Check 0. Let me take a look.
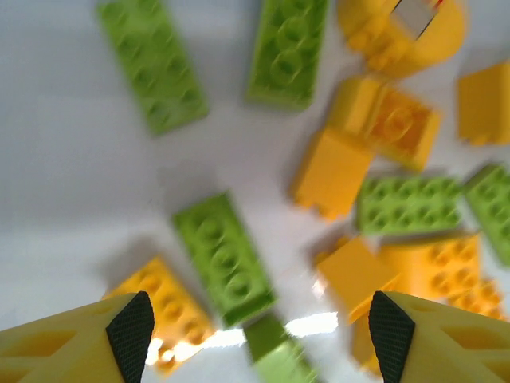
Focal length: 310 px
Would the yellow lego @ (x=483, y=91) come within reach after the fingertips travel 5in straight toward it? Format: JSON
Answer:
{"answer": false}
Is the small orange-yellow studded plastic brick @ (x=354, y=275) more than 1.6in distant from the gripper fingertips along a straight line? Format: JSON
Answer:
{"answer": true}
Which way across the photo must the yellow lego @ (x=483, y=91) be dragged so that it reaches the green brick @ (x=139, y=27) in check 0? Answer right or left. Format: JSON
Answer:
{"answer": "left"}
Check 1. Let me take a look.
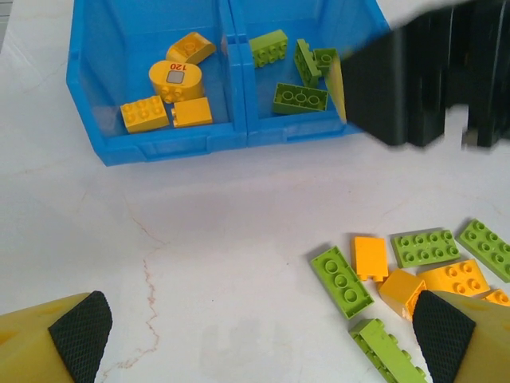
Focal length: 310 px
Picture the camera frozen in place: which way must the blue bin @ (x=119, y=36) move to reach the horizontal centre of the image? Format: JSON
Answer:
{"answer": "right"}
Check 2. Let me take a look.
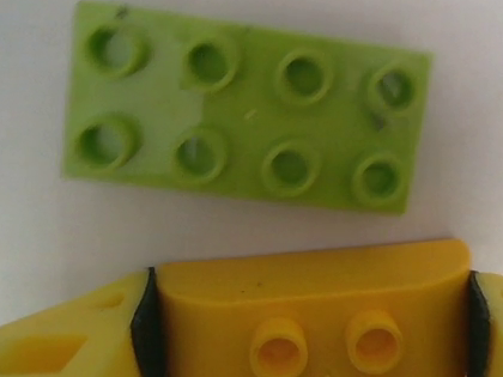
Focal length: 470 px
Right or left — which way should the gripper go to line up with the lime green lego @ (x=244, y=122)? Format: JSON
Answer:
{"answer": "left"}
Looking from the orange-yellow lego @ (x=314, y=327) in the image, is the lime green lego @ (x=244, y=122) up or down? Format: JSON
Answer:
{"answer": "up"}
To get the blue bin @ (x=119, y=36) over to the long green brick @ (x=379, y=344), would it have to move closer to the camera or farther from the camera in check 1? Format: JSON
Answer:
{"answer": "closer"}
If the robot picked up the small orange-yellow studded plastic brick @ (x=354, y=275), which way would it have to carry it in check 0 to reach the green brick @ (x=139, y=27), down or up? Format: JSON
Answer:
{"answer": "up"}
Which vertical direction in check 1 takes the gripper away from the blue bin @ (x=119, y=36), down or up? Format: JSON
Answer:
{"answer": "down"}
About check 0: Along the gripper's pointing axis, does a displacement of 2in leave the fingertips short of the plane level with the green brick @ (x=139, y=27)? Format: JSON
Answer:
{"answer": true}
